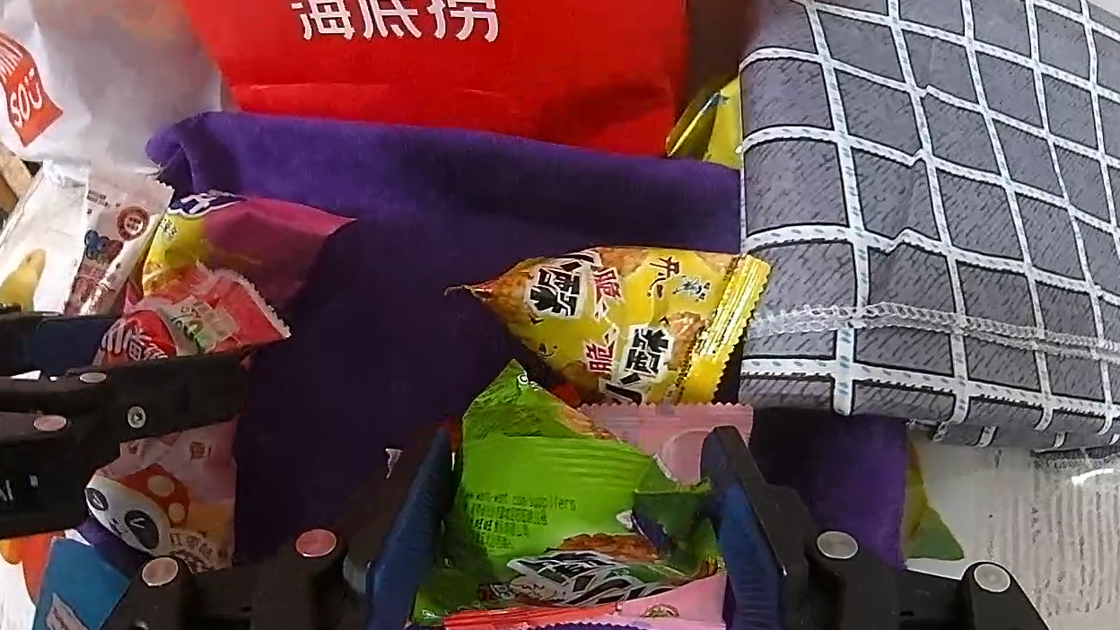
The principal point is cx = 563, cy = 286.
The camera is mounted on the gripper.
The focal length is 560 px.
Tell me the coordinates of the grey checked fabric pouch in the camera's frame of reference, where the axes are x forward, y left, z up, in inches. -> (6.7, -6.3, 1.6)
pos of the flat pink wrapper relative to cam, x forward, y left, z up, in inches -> (5.7, -0.9, -3.8)
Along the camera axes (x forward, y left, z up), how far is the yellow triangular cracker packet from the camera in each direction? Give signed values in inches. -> (6.3, -0.6, -0.3)
